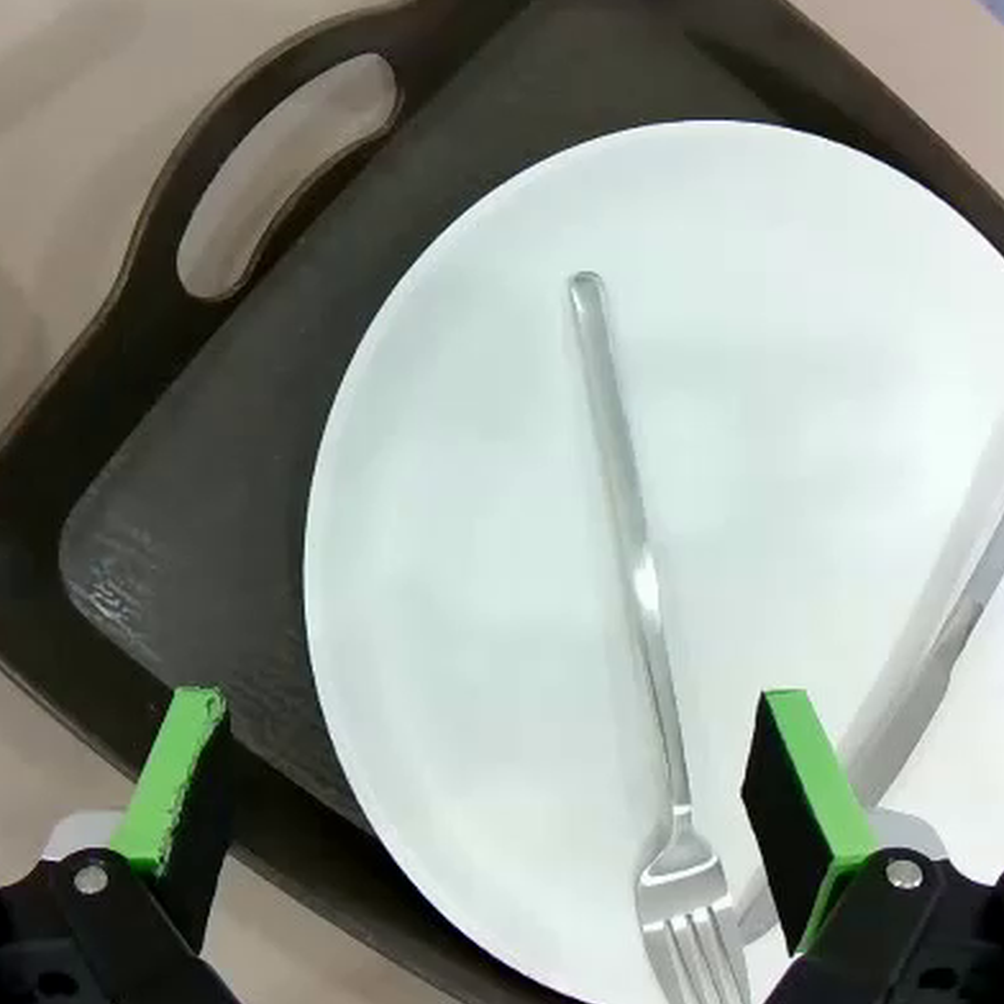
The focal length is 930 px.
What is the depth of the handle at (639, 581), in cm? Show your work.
Physical span ≈ 14.6 cm
Opposite edges: (584, 275), (681, 812)
Span in pixels = √((681 - 584)² + (812 - 275)²) = 546 px
Distance from the camera = focal length × physical span / span in pixels = 930 × 14.6 / 546 = 24.9 cm
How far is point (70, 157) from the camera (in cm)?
23.7
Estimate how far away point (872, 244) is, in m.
0.261
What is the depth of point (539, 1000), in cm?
22.0
